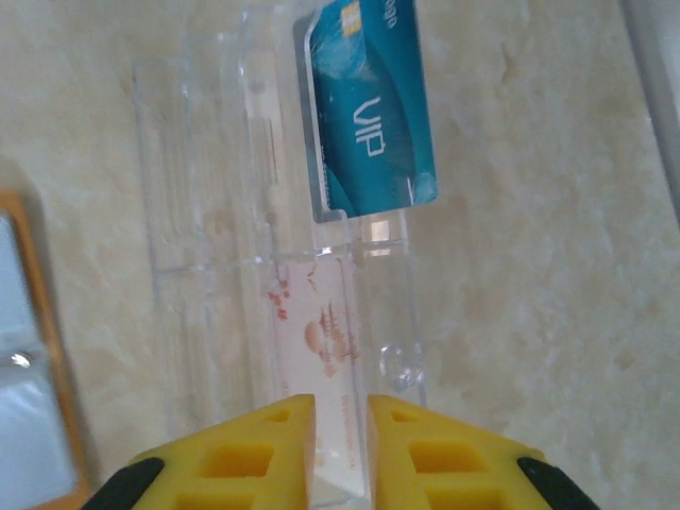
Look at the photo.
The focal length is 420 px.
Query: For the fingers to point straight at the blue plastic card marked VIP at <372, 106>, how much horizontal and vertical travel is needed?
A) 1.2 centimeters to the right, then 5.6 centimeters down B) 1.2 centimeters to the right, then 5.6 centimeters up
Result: B) 1.2 centimeters to the right, then 5.6 centimeters up
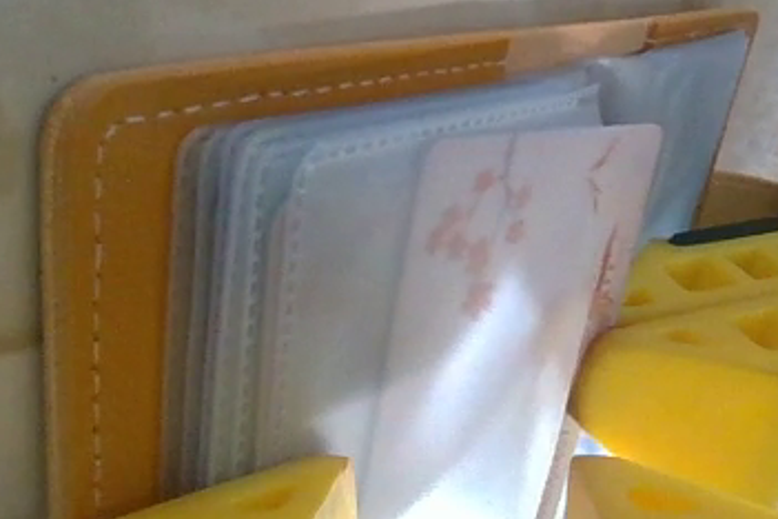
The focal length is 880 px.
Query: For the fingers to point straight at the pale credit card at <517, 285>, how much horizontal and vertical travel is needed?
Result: 0.8 centimeters to the right, then 1.1 centimeters up
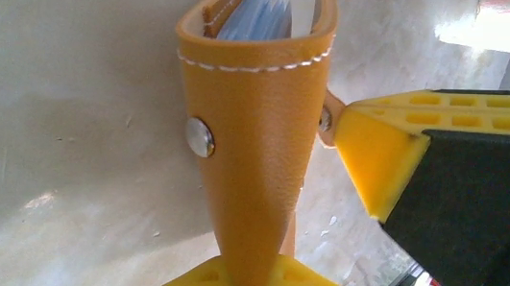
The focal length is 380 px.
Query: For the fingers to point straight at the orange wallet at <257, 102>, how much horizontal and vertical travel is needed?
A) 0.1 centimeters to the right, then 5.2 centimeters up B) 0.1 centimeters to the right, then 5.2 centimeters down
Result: A) 0.1 centimeters to the right, then 5.2 centimeters up
